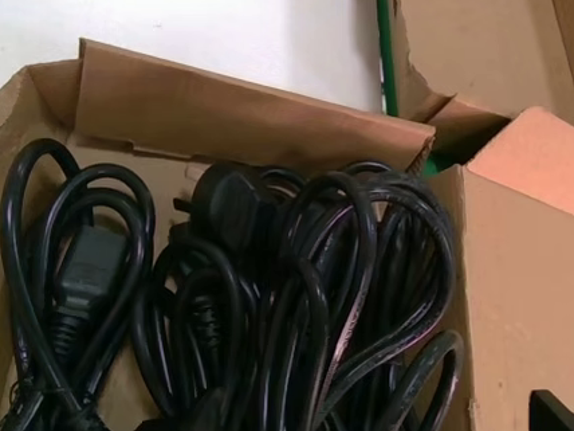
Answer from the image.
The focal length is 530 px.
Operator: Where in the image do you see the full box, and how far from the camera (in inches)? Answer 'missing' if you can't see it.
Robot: (551, 302), 11.6 inches
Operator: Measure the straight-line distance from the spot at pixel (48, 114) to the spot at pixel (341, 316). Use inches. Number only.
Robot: 6.2
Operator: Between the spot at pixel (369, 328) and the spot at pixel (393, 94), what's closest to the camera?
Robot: spot at pixel (369, 328)
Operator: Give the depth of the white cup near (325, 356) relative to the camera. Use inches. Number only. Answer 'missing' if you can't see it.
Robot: missing
